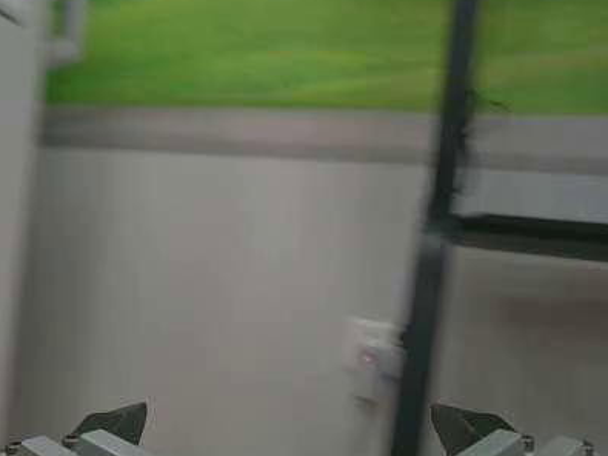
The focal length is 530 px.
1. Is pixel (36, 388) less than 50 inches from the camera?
yes
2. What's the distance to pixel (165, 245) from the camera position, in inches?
34.8
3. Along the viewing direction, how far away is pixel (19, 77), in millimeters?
674
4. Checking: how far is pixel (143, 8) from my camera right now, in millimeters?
927
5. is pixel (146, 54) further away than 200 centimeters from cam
no
